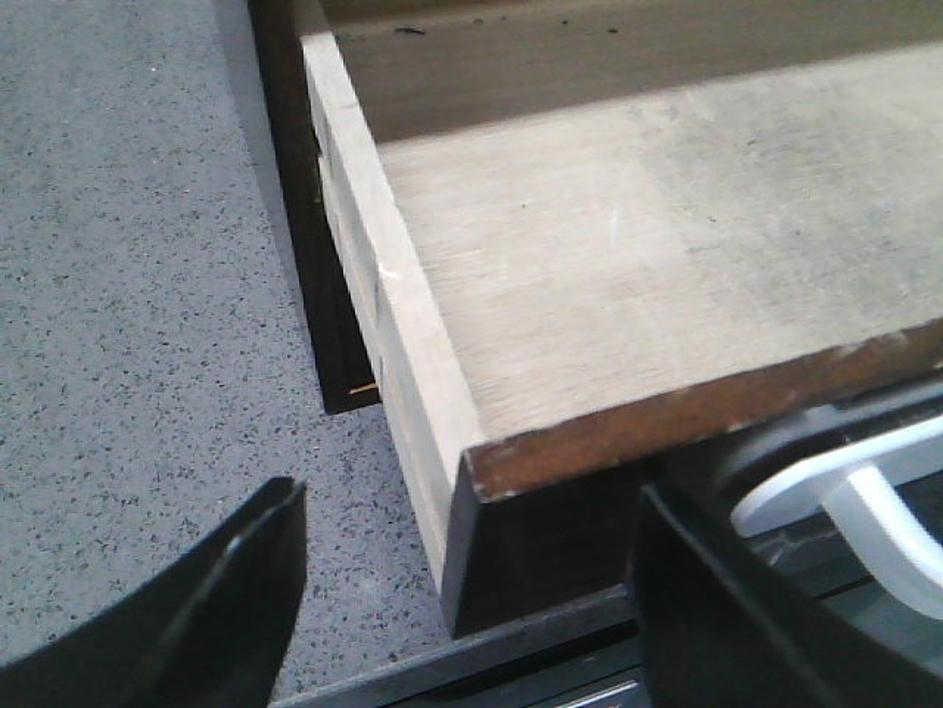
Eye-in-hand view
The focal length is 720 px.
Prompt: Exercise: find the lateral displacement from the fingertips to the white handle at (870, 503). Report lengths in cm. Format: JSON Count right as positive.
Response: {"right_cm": 7.4}

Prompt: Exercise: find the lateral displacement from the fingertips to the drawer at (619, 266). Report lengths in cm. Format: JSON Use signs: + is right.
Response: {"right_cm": 5.0}

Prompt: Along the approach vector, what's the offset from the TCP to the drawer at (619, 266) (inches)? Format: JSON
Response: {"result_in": 5.2}

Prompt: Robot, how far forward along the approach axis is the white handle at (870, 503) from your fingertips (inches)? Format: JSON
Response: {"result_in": 0.7}

